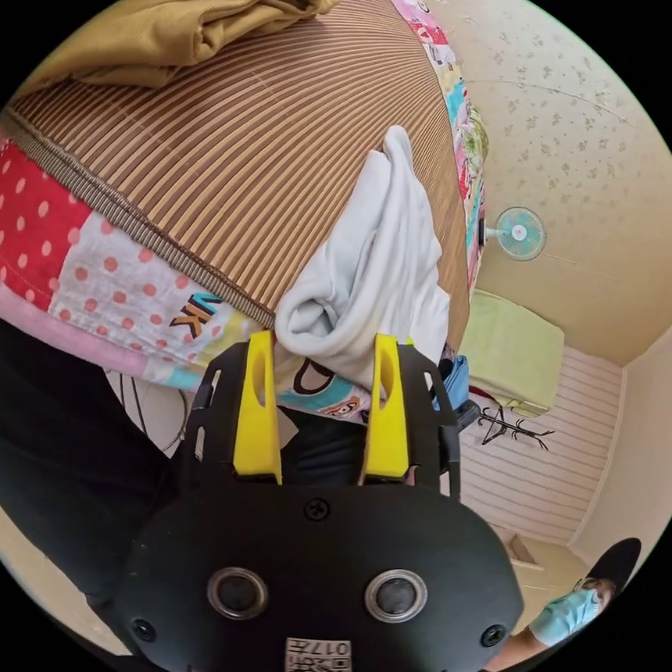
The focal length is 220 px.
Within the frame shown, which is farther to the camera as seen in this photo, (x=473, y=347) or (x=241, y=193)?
(x=473, y=347)

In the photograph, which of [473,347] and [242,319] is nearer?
[242,319]

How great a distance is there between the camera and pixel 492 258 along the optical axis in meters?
1.56

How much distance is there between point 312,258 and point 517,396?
2.32m

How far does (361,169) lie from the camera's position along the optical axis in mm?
205

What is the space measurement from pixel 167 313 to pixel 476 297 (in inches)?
96.96

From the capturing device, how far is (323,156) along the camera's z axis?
0.16 meters

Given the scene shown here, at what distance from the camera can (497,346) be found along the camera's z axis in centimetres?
177.7

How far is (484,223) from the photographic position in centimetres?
115.1

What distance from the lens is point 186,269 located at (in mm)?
111

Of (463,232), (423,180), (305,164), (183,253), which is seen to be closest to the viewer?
(183,253)

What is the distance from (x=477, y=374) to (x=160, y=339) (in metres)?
2.22

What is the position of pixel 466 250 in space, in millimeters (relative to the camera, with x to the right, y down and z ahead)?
(632, -409, 913)

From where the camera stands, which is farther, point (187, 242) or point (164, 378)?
point (164, 378)

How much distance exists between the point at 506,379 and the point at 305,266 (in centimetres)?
223.0

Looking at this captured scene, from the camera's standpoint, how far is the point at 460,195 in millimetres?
663

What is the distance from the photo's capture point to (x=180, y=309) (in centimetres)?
12.2

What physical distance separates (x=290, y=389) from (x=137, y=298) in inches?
7.12

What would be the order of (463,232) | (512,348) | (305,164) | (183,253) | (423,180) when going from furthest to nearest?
(512,348) > (463,232) > (423,180) > (305,164) > (183,253)

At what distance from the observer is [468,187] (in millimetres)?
769

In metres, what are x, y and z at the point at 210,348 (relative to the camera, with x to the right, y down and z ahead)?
(-0.098, 0.010, 0.155)

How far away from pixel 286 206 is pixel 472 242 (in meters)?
1.23

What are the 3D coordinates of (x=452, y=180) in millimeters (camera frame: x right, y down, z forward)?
(379, -493, 548)
